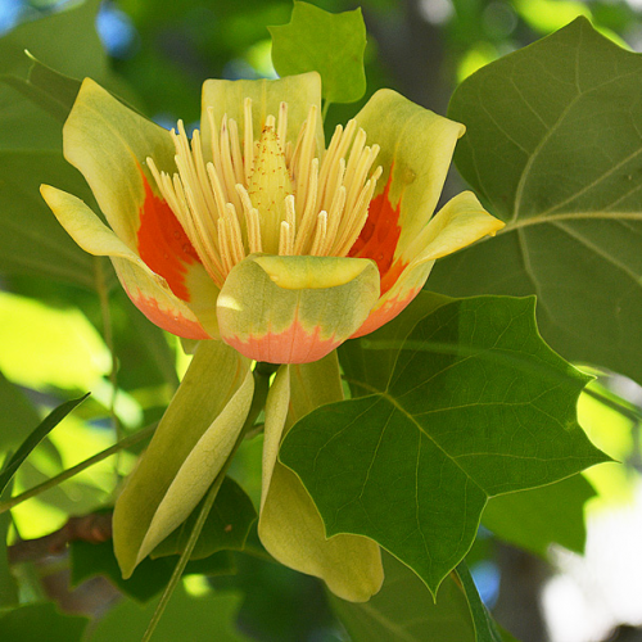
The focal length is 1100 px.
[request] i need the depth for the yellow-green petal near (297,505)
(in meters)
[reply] Approximately 0.179 meters.
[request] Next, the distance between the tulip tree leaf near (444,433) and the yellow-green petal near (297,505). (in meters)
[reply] Approximately 0.027 meters.
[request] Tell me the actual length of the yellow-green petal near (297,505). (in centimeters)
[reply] Approximately 3.8 centimeters.
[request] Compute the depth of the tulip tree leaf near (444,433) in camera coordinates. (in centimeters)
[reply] Approximately 17.3 centimeters.
